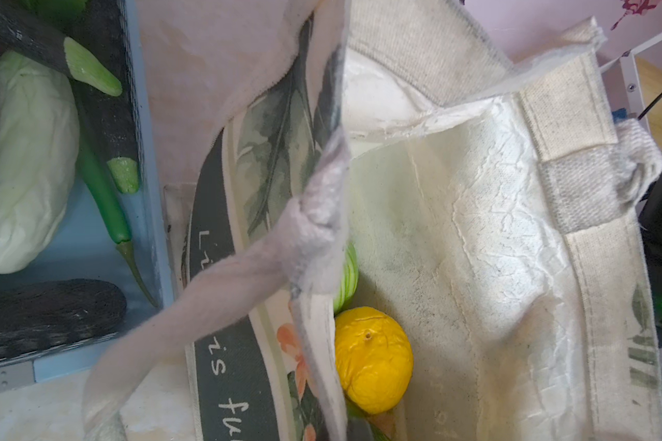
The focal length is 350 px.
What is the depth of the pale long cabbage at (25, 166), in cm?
20.2
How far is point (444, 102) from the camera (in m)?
0.137
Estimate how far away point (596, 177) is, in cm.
16.3
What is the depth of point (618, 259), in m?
0.176
